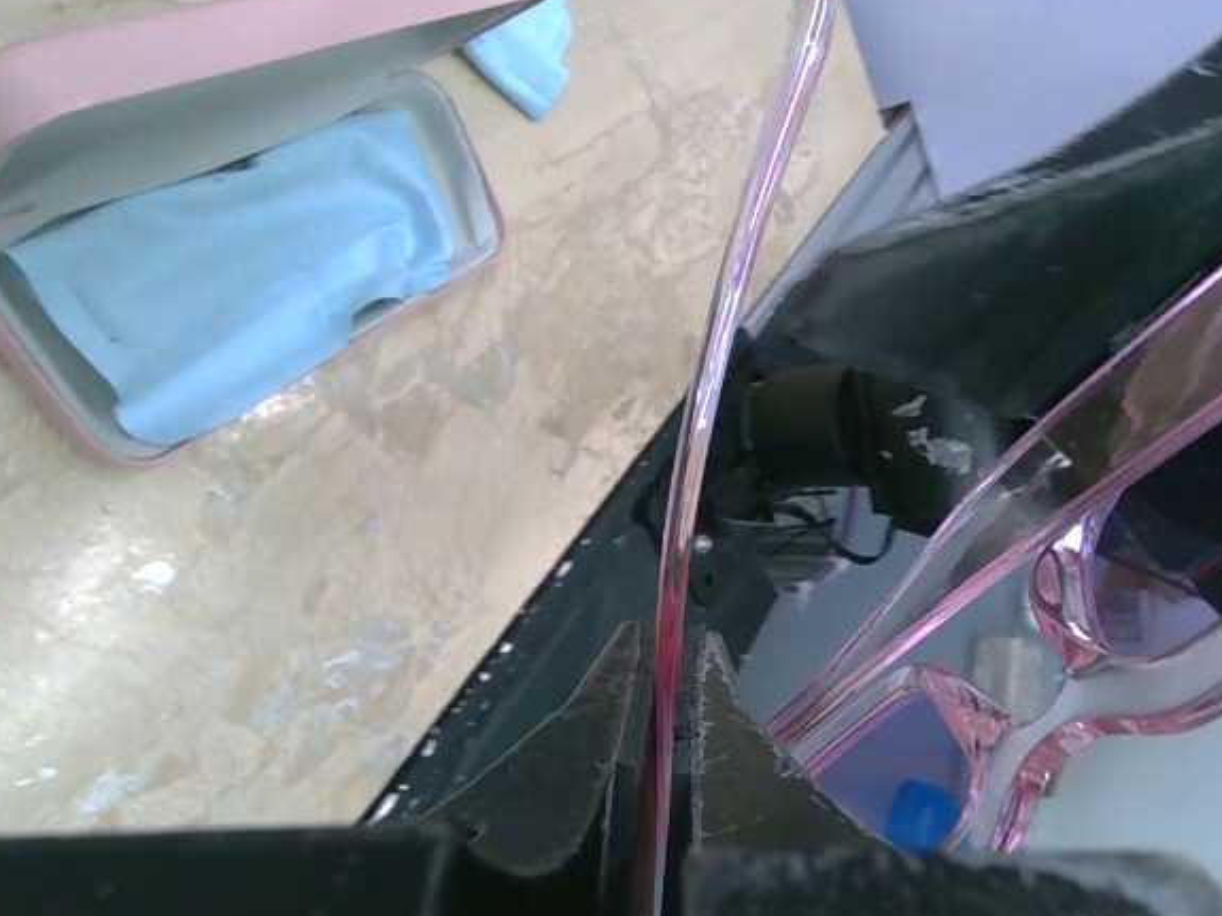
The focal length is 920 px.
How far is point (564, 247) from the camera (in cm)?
38.4
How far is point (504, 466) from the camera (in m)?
0.36
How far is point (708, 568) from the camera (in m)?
0.45
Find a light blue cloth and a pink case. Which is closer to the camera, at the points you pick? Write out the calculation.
Light blue cloth: pixel (207, 281), depth ≈ 26.0 cm
Pink case: pixel (64, 128), depth ≈ 17.6 cm
Comparison: 17.6 < 26.0
Closer to the camera: pink case
